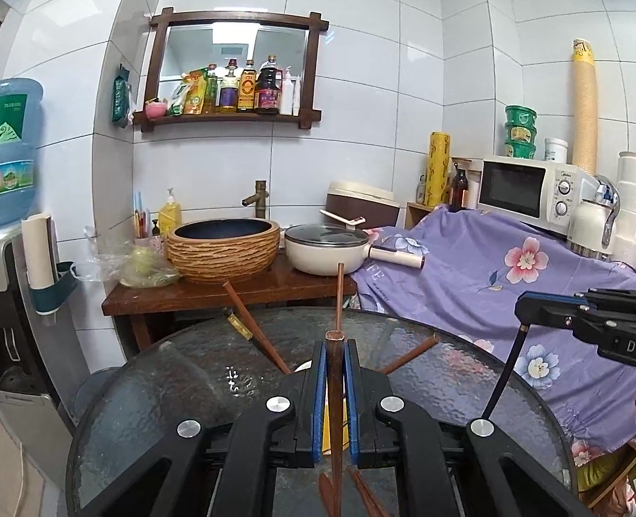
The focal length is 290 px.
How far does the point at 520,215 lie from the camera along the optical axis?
35.11 inches

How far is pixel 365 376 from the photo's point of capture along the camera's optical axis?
0.312 ft

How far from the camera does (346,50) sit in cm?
111.2

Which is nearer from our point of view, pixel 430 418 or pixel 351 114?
pixel 430 418

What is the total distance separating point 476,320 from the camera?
75.4 centimetres

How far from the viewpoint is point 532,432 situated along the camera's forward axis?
0.994 ft

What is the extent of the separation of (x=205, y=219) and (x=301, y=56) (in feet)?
2.752

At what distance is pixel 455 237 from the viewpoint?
1.069 m

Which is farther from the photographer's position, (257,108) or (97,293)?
(257,108)

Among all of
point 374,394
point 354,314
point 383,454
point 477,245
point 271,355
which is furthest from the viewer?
point 477,245

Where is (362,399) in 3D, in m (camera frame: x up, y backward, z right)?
(-0.044, -0.082, 0.014)

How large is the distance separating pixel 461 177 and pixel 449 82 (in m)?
0.632

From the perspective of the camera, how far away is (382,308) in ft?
2.969

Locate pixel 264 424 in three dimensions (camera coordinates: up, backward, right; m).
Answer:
(-0.046, -0.070, -0.016)

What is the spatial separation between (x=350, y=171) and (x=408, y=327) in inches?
34.11

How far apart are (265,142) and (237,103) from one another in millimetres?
220

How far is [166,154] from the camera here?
3.368 ft

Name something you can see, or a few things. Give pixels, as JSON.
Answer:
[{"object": "smooth brown wooden-handled spoon", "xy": [336, 409]}]
